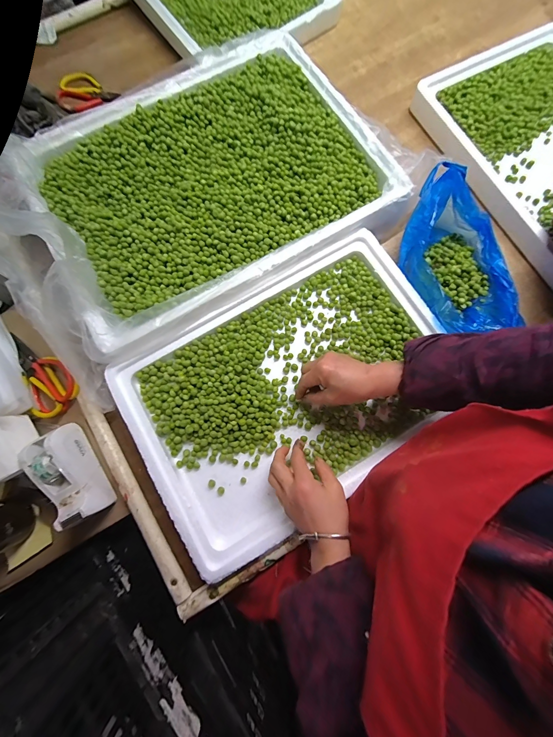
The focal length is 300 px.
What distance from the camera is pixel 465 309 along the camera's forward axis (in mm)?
526

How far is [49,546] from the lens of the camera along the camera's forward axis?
1.468 feet

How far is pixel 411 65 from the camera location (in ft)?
2.23

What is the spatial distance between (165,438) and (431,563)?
1.277 feet

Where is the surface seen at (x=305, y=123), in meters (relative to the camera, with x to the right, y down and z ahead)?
(0.055, -0.465, 0.561)

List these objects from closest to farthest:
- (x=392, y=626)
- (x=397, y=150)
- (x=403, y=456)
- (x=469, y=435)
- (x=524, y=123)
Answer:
(x=392, y=626) < (x=469, y=435) < (x=403, y=456) < (x=397, y=150) < (x=524, y=123)

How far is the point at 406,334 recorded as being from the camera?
19.61 inches

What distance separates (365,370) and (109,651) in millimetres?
493

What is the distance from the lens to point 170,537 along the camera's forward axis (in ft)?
1.51

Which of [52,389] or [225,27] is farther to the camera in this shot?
[225,27]

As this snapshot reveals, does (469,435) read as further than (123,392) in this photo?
No

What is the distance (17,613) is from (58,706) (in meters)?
0.24

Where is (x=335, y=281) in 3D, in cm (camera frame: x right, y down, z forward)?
(10.5, -15.5, 52.5)

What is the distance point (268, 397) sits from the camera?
478 millimetres

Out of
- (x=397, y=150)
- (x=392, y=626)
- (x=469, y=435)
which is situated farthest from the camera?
(x=397, y=150)

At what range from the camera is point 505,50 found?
617 mm

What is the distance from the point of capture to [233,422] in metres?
0.46

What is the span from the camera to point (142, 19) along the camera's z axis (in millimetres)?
702

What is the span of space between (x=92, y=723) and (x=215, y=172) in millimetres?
798

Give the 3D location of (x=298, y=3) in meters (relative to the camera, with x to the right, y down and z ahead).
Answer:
(0.051, -0.837, 0.680)

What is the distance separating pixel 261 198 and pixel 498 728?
0.64 m

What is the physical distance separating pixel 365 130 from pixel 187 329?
49.4 cm

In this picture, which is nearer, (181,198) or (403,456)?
(403,456)
